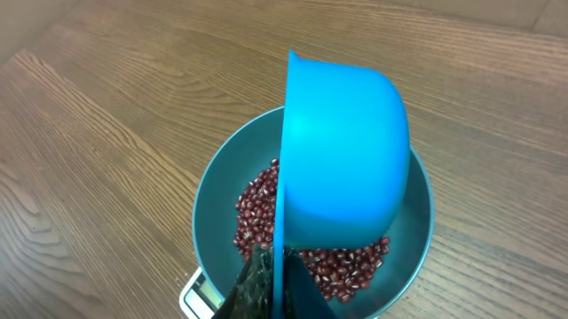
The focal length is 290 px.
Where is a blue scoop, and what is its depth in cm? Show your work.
Location: (346, 141)
Opposite edges: (278, 179), (403, 190)
Span in the image = sqrt((403 - 278)**2 + (190 - 179)**2) = 125 px
Real span ~ 4.4 cm
Depth = focal length * real span / span in the image = 290 * 4.4 / 125 = 10.2 cm
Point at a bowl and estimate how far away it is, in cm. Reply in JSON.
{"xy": [243, 156], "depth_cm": 25.8}
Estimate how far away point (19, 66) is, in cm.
61.8
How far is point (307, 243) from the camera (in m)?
0.109
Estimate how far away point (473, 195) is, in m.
0.270
